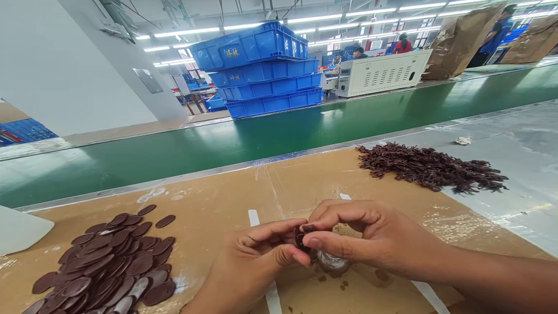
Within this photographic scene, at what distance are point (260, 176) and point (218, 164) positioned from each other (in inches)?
47.12

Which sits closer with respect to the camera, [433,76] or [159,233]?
[159,233]

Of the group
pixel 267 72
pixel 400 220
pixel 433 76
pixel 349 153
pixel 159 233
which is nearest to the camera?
pixel 400 220

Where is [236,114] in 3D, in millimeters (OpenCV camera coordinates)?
(-252, -333, 914)

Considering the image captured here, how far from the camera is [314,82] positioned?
99.8 centimetres

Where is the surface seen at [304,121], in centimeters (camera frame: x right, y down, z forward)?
(19.9, -35.6, 118.8)

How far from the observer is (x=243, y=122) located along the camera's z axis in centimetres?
113.5

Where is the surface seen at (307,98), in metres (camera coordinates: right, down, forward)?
(0.177, -0.487, 0.979)

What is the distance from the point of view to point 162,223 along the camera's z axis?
0.28m

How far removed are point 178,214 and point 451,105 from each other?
186.9 centimetres

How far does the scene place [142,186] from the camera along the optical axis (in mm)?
422

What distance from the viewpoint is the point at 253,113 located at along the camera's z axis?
0.94 m

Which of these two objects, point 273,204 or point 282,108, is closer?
point 273,204

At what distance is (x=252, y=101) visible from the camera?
882mm

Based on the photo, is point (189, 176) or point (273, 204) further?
point (189, 176)

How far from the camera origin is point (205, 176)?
41.4cm

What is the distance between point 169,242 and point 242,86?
862 mm

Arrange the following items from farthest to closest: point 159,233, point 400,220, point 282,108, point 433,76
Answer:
point 433,76 > point 282,108 > point 159,233 > point 400,220

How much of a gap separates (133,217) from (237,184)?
0.741 feet

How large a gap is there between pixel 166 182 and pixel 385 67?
4.673 ft

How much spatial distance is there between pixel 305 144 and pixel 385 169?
1080 millimetres

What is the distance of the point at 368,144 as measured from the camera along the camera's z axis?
452 mm

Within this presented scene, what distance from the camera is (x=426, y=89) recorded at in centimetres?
119.4
